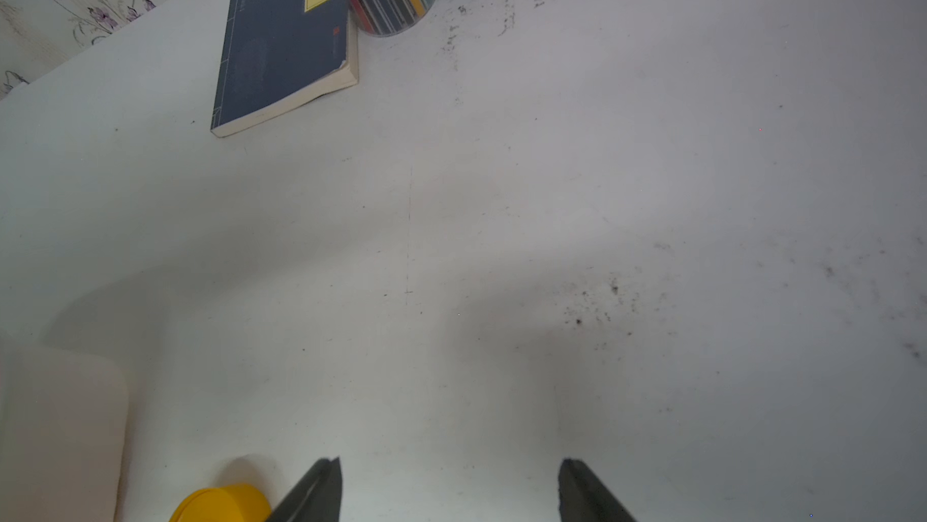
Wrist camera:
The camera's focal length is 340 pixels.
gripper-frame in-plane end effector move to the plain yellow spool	left 105 millimetres, down 81 millimetres
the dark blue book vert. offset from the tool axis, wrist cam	up 134 millimetres
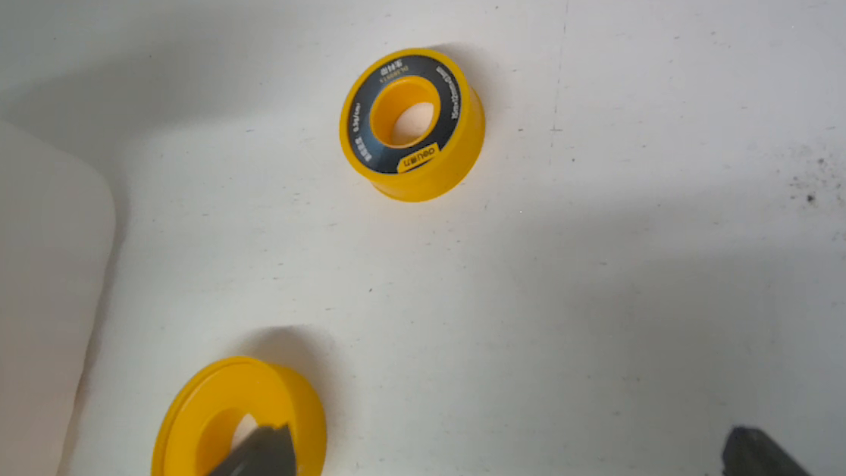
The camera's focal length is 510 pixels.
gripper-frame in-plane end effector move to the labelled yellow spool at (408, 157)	left 34 millimetres, up 6 millimetres
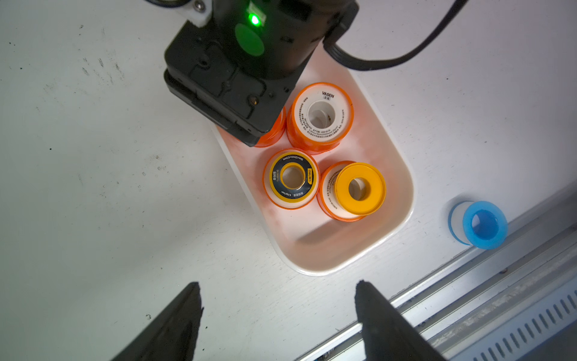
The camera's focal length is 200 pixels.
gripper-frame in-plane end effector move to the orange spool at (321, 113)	right 44 millimetres, up 43 millimetres
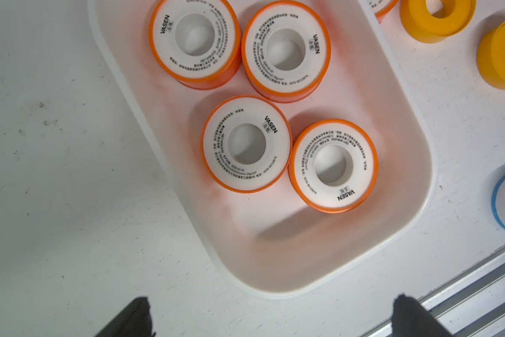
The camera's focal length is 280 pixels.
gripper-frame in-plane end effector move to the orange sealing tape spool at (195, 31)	left 72 millimetres, up 66 millimetres
